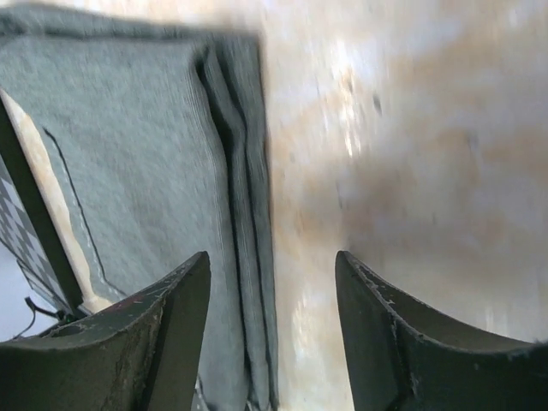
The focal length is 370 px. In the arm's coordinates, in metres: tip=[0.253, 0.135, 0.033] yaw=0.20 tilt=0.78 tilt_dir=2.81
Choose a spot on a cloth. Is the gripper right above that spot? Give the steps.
Cloth: at (137, 92)
Going straight down, the gripper lands at: (304, 237)
Gap right in the picture: about -0.087 m
Gap up in the picture: about 0.053 m
Picture right, in the arm's axes = (cos(yaw), sin(yaw)) = (cos(0.20), sin(0.20)) = (0.980, 0.199)
Picture up, in the arm's axes = (-sin(yaw), cos(yaw)) = (-0.199, 0.980)
Move = gap right * picture right + gap up * picture up = -0.087 * (0.980, 0.199) + 0.053 * (-0.199, 0.980) = (-0.096, 0.035) m
Goal = tip + move = (0.253, 0.135) + (-0.096, 0.035) = (0.157, 0.170) m
Length of the move = sqrt((-0.096)^2 + 0.035^2) = 0.102 m
Lined up (within 0.02 m)? 0.102 >= 0.02, so no
